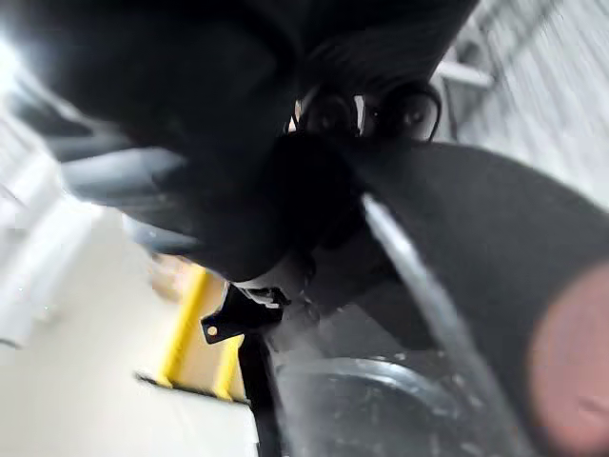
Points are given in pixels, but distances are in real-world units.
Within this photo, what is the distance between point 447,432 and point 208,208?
0.100 m

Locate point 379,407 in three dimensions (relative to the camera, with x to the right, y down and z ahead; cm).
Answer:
(3.3, 6.7, 11.4)

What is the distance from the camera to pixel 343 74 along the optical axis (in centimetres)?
8.0

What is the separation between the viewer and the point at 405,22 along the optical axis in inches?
2.52

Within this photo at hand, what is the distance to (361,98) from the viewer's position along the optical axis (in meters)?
0.099

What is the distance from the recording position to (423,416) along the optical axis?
9.7 cm

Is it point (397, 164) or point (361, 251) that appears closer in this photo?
point (397, 164)

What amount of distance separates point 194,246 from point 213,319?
0.100 meters

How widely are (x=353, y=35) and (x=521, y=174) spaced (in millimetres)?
52

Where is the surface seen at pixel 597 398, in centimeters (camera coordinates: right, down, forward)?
(4.3, 2.2, 3.9)

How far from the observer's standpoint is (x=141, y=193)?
0.063 metres

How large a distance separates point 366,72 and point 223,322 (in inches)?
5.56

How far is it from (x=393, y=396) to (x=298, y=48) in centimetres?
11.4

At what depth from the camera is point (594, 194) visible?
65.6 centimetres

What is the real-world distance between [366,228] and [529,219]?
0.041 meters

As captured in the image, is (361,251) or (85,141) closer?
(85,141)

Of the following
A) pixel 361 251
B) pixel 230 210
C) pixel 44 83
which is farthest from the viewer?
pixel 361 251

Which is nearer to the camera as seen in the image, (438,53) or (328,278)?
(438,53)

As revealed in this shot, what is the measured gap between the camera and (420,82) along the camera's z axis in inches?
3.31

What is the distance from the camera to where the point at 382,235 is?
0.225ft

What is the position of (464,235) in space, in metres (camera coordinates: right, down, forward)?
(0.036, -0.001, 0.061)

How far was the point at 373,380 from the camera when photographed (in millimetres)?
115

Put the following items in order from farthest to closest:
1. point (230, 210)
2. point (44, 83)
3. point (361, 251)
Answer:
point (361, 251) > point (230, 210) > point (44, 83)
